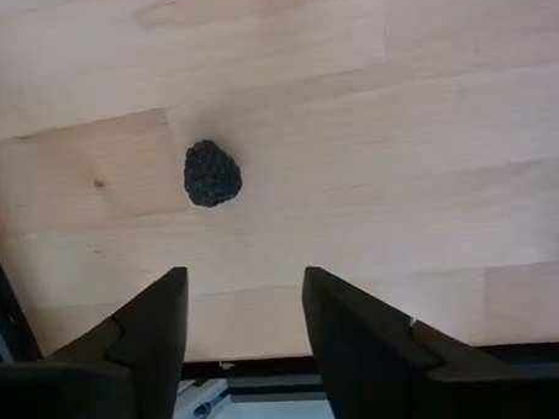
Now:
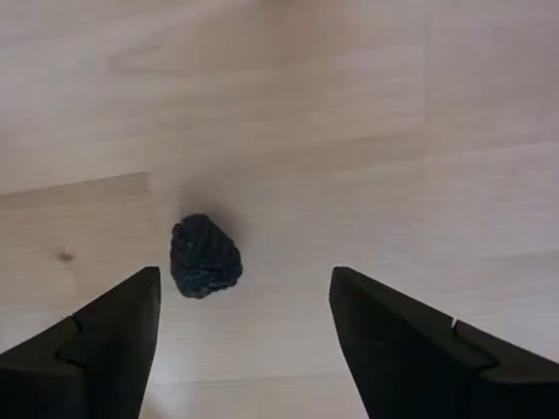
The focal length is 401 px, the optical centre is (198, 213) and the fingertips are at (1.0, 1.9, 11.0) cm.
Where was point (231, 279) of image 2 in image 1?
[233, 190]
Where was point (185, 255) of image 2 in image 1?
[196, 170]
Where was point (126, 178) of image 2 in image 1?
[147, 113]
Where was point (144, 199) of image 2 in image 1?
[162, 130]
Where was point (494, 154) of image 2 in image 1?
[446, 84]
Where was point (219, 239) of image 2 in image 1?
[222, 158]
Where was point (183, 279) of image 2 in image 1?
[194, 188]
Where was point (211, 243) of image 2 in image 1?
[216, 160]
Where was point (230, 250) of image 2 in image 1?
[231, 167]
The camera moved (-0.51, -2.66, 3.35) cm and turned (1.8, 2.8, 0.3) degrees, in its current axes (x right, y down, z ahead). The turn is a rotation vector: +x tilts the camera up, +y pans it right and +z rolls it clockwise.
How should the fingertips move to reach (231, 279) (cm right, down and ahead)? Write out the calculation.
Same point in image 1: (233, 190)
Lens distortion: small
Corrected for the turn = (233, 190) rotated by (-1.8, -2.8, -0.3) degrees = (213, 203)
Parallax in y = 203 - 279 = -76 px
Pixels from centre = 203 - 213 = -10 px
Depth = (focal length · move down - pixels from centre · move ahead) / parallax = (401 · (-2.66) - (-10) · 3.35) / (-76) = (-1066.66 - (-33.5)) / (-76) = -1033.16 / (-76) = 13.6 cm
Right of the camera = (x - centre x) · depth / focal length = (231 - 198) · 13.6 / 401 = 1.1 cm
Down from the camera = (y - centre y) · depth / focal length = (279 - 213) · 13.6 / 401 = 2.2 cm
Offset = (right, down, depth) - fingertips = (1.1, 2.2, 13.6) - (1.0, 1.9, 11.0) = (0.1, 0.3, 2.6) cm
Would the fingertips close on that exact spot? no
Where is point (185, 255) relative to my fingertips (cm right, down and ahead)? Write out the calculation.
Same point in image 1: (196, 170)
Lens distortion: small
Corrected for the turn = (196, 170) rotated by (-1.8, -2.8, -0.3) degrees = (176, 183)
Parallax in y = 183 - 255 = -72 px
Pixels from centre = 183 - 213 = -30 px
Depth = (focal length · move down - pixels from centre · move ahead) / parallax = (401 · (-2.66) - (-30) · 3.35) / (-72) = (-1066.66 - (-100.5)) / (-72) = -966.16 / (-72) = 13.4 cm
Right of the camera = (x - centre x) · depth / focal length = (185 - 198) · 13.4 / 401 = -0.4 cm
Down from the camera = (y - centre y) · depth / focal length = (255 - 213) · 13.4 / 401 = 1.4 cm
Offset = (right, down, depth) - fingertips = (-0.4, 1.4, 13.4) - (1.0, 1.9, 11.0) = (-1.4, -0.5, 2.4) cm
Would the fingertips close on that exact spot? no
